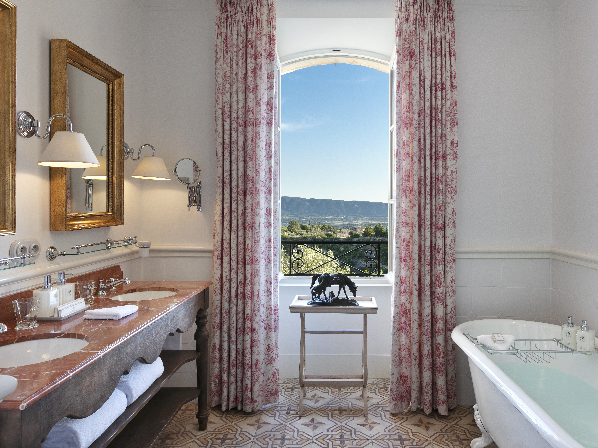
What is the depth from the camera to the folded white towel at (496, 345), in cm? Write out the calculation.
Edges: (476, 340), (514, 340)
True size across the line of sight ≈ 20.8 cm
Size in pixels = 514 - 476 = 38 px
Focal length ≈ 390 px
Depth = focal length * true size / size in pixels = 390 * 20.8 / 38 = 213.5 cm
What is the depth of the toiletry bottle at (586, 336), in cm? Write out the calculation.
Edges: (584, 320), (585, 351)
True size across the line of sight ≈ 16.7 cm
Size in pixels = sqrt((585 - 584)^2 + (351 - 320)^2) = 31 px
Depth = focal length * true size / size in pixels = 390 * 16.7 / 31 = 210.1 cm
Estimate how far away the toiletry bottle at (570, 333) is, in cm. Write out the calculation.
Edges: (570, 316), (568, 347)
True size across the line of sight ≈ 17.7 cm
Size in pixels = sqrt((570 - 568)^2 + (347 - 316)^2) = 31 px
Depth = focal length * true size / size in pixels = 390 * 17.7 / 31 = 222.7 cm
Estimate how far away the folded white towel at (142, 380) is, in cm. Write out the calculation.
Edges: (123, 392), (159, 356)
True size across the line of sight ≈ 22.4 cm
Size in pixels = sqrt((159 - 123)^2 + (392 - 356)^2) = 51 px
Depth = focal length * true size / size in pixels = 390 * 22.4 / 51 = 171.3 cm
